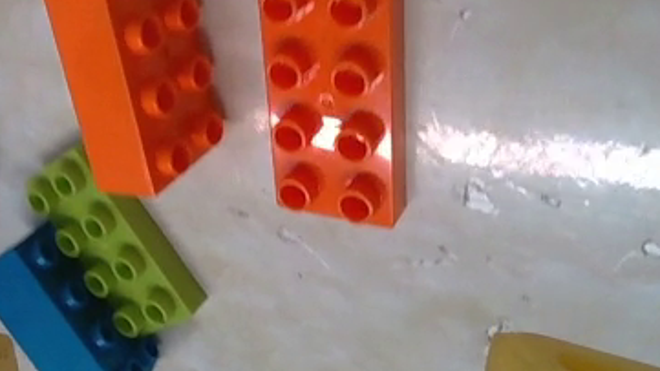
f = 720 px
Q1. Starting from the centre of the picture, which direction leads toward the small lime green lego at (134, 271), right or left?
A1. left

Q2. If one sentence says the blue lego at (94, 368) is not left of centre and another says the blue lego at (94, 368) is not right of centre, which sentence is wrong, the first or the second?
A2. the first

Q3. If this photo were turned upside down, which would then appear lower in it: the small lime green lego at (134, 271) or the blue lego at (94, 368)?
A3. the small lime green lego

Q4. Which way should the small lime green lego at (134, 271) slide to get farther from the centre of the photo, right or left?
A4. left

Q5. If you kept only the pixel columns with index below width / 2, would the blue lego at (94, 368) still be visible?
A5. yes

